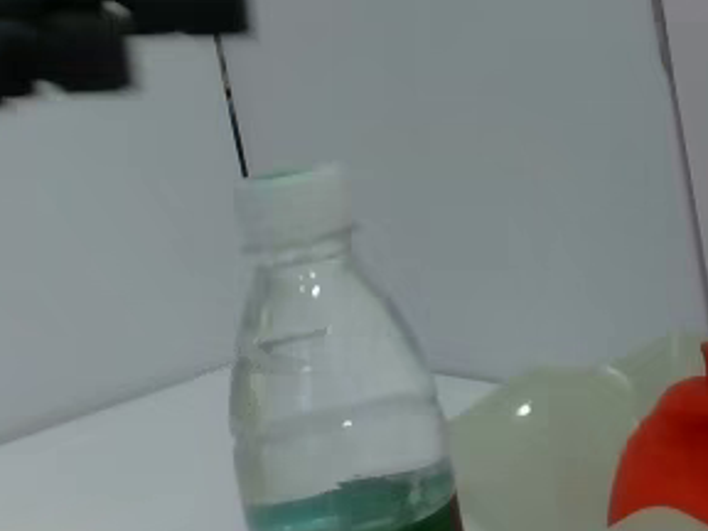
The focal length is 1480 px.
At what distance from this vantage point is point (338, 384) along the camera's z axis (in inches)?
15.68

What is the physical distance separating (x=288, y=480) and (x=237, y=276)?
61.1 cm

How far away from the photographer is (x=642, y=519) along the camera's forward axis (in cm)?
44.5

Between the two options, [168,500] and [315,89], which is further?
[315,89]

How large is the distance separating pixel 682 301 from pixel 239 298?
37.6cm

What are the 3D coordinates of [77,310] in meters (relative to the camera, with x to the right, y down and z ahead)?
(-0.174, 0.028, 0.945)

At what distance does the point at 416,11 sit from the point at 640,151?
17.2 cm

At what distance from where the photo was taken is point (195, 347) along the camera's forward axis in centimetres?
99.4

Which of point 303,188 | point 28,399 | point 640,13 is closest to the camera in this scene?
point 303,188

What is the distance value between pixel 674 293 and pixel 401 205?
20.9 cm

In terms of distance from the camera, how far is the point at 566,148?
75.0 cm

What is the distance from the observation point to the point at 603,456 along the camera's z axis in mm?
605

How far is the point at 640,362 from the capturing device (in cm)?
62.9

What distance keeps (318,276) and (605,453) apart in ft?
0.793

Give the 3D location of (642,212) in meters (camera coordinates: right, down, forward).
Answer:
(0.140, -0.026, 0.719)

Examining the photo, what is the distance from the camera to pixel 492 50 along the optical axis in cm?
77.6

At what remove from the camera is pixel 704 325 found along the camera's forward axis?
2.317ft

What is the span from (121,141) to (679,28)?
41.3 cm

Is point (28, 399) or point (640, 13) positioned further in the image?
point (28, 399)

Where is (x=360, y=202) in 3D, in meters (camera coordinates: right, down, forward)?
(0.004, -0.038, 0.909)

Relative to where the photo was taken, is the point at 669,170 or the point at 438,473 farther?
the point at 669,170

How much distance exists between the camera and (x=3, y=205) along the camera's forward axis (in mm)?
914

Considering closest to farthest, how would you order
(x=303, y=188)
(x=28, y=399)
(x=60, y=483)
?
(x=303, y=188), (x=60, y=483), (x=28, y=399)
